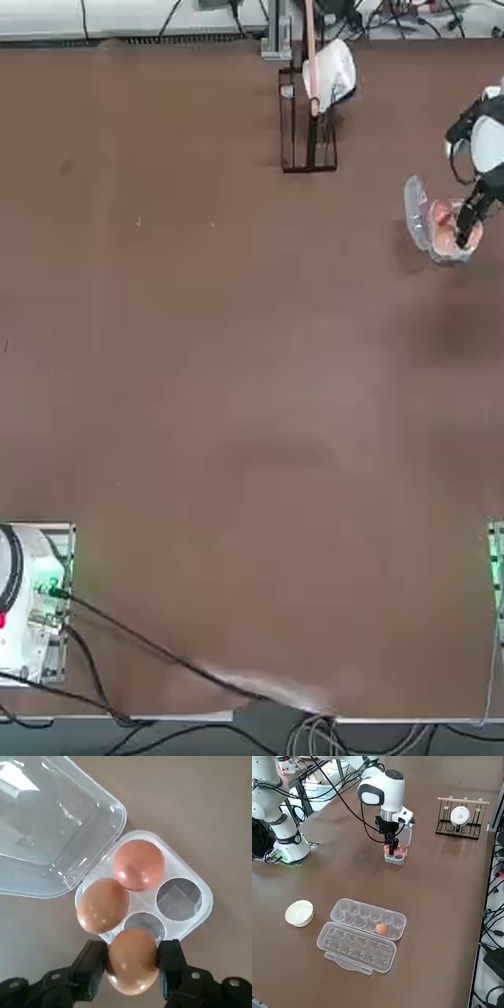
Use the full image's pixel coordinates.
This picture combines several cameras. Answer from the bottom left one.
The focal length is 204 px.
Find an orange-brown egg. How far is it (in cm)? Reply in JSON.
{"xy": [132, 958], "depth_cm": 12.5}
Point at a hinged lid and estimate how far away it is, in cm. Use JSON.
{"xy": [35, 834], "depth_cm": 16.0}
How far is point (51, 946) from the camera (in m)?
0.242
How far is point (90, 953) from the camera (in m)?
0.120
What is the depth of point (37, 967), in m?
0.252
